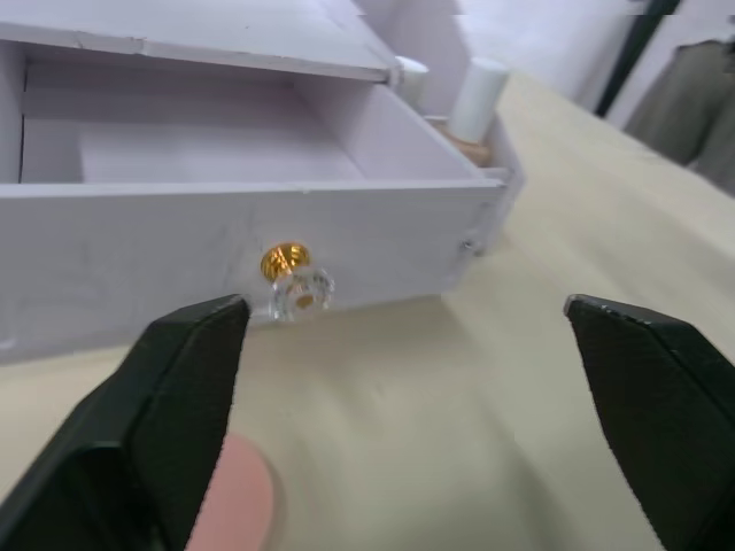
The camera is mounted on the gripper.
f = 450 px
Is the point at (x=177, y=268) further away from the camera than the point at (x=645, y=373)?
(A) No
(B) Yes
B
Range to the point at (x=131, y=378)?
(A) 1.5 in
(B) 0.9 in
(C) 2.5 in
C
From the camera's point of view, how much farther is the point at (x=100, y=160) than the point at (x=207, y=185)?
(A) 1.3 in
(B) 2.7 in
B
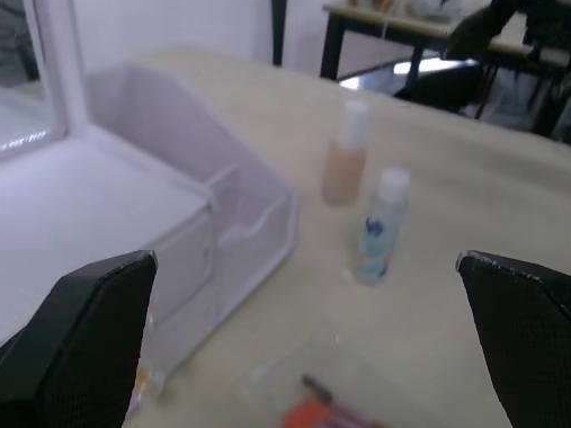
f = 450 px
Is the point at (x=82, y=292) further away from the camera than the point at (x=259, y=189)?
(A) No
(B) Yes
A
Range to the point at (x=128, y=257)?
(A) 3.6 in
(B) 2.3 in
A
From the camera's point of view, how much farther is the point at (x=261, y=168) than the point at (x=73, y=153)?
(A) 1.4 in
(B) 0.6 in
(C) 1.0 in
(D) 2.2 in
D
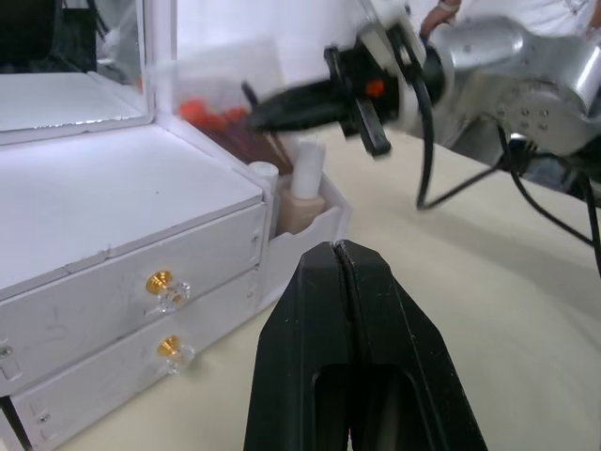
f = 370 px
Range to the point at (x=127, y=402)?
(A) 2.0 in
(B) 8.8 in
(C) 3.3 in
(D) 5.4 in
B
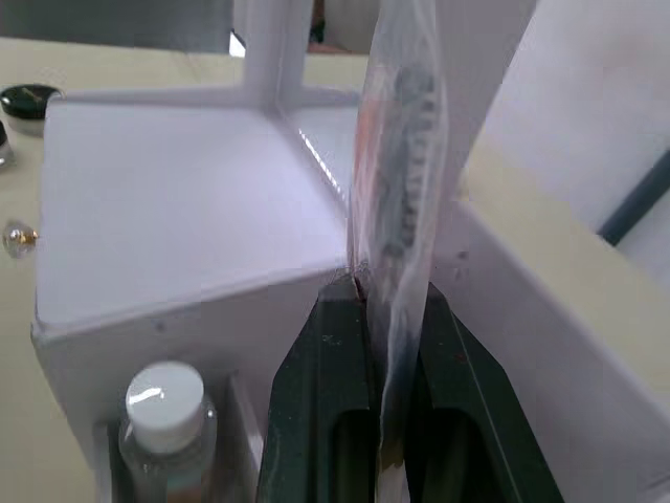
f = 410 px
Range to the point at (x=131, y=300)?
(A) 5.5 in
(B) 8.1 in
A
